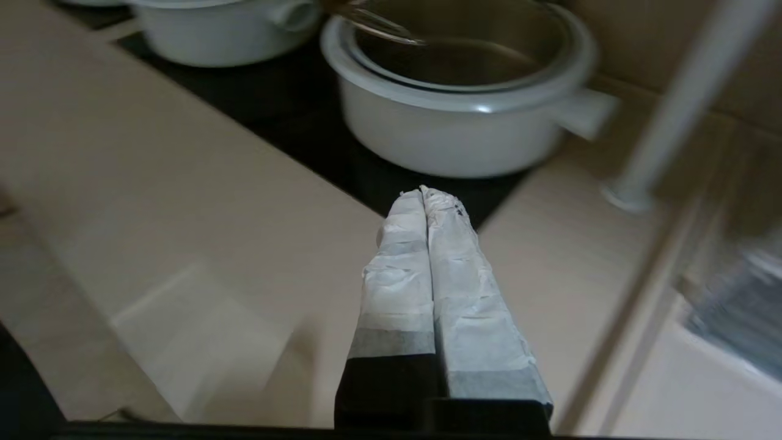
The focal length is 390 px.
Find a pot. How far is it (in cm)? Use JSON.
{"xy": [204, 32], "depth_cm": 62.3}
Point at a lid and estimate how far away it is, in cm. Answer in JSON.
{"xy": [498, 40], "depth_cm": 61.6}
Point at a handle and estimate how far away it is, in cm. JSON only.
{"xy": [582, 112], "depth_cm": 42.8}
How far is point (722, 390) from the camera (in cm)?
29.3
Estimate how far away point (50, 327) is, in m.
0.355
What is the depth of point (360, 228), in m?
0.403
